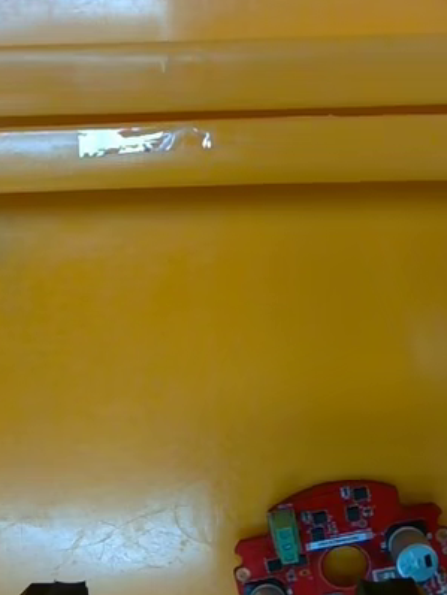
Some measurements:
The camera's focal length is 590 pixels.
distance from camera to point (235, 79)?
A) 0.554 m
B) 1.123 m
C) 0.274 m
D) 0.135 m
D
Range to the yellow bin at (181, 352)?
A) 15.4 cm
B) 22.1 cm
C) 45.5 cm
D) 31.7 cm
B
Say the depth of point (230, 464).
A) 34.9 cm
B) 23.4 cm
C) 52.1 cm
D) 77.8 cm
B
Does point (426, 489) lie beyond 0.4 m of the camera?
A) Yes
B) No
B
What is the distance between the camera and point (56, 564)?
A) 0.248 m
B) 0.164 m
A
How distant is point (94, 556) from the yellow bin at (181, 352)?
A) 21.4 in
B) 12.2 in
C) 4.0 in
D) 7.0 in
C
